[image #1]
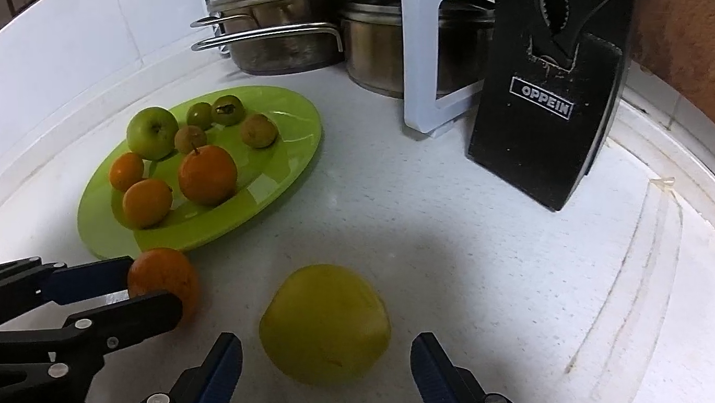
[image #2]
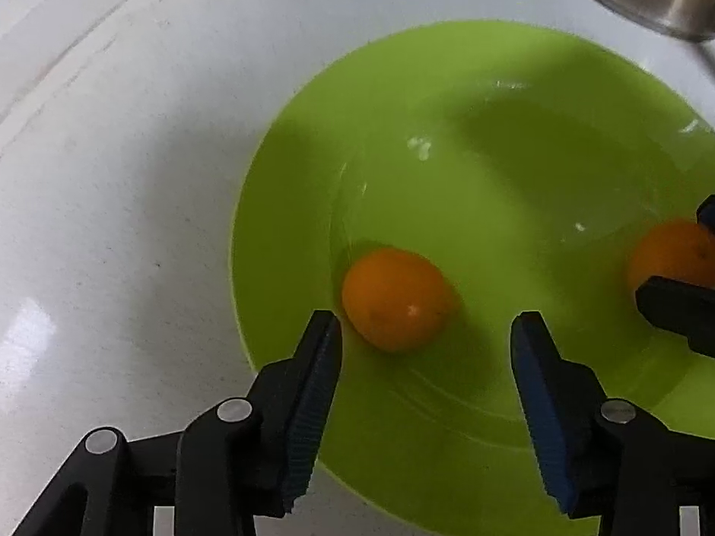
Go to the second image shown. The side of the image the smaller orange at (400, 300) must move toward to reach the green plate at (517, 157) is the right.
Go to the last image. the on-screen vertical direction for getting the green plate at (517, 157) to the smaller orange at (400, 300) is down
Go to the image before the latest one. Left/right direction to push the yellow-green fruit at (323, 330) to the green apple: left.
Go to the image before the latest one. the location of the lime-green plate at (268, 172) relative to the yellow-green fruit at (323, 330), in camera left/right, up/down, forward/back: 39 millimetres left, 80 millimetres up and 104 millimetres forward
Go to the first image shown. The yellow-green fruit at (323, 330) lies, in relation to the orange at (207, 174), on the right side of it in the image.
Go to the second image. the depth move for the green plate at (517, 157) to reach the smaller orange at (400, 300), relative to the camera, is closer
